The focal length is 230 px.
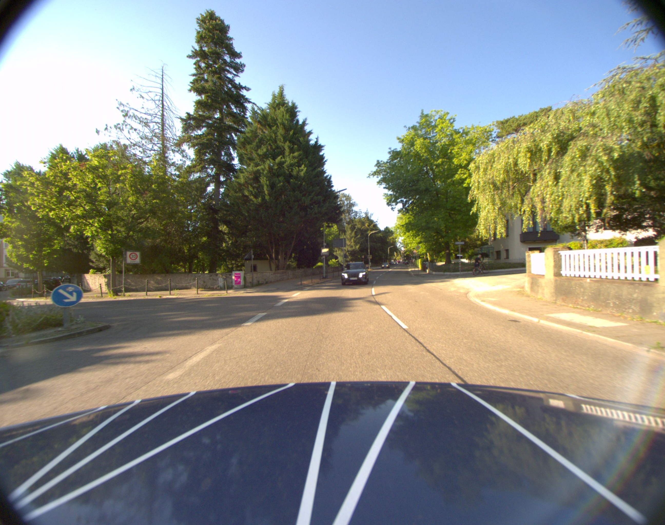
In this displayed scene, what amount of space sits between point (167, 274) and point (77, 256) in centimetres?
1989

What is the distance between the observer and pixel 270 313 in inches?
321

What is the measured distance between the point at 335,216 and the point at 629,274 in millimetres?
20614

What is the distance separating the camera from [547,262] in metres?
7.94

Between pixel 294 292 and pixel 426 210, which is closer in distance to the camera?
pixel 294 292

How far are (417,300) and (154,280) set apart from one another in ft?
67.0

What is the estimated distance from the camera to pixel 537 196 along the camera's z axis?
6.85 metres

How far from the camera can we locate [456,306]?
29.4 ft

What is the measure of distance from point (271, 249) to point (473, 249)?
3211 centimetres

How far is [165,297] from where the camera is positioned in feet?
48.9

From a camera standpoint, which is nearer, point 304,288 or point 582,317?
point 582,317

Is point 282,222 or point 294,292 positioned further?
point 282,222

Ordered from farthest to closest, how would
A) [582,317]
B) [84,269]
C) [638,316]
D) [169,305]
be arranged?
[84,269] → [169,305] → [582,317] → [638,316]

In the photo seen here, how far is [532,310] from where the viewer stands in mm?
7471

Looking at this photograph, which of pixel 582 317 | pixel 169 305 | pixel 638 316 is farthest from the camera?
pixel 169 305

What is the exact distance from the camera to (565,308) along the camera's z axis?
7.16 meters

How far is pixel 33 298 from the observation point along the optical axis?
19875 mm

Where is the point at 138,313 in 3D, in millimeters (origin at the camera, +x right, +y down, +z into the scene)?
(-7988, 1985, 9566)

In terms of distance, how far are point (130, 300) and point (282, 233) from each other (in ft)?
36.5

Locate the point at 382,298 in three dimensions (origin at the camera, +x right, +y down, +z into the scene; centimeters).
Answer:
(231, 159, 1115)

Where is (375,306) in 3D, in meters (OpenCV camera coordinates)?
(1.67, 1.62, 9.23)

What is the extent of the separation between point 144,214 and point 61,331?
10195 millimetres

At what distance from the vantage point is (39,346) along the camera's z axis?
17.6 ft
